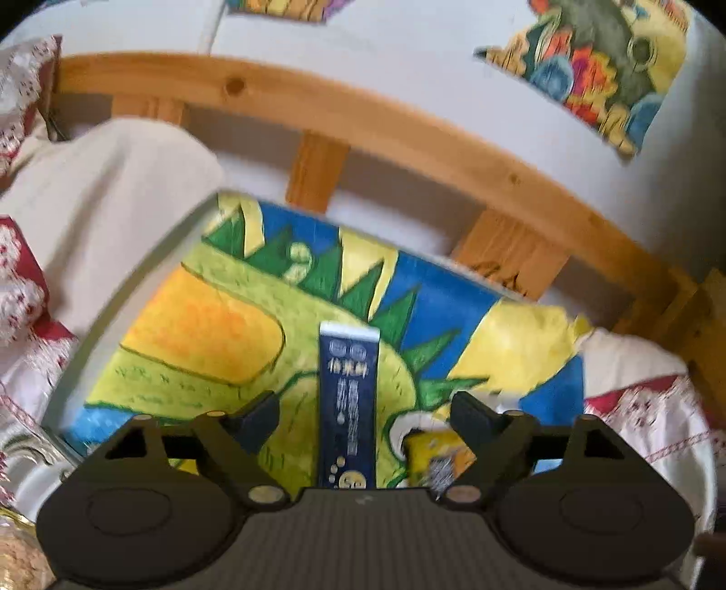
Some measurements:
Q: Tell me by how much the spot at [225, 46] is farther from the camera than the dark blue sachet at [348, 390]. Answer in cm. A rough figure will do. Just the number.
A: 5
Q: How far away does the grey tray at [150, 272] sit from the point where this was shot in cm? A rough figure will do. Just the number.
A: 22
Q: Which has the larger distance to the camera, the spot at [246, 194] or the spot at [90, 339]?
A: spot at [246, 194]
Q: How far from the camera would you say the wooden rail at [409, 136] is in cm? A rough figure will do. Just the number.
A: 27
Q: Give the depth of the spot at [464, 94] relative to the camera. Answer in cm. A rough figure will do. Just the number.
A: 29
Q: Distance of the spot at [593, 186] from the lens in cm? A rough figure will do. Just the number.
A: 33
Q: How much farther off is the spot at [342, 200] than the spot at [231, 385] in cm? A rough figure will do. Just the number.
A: 12
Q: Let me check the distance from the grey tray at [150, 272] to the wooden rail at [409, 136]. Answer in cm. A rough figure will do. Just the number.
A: 25
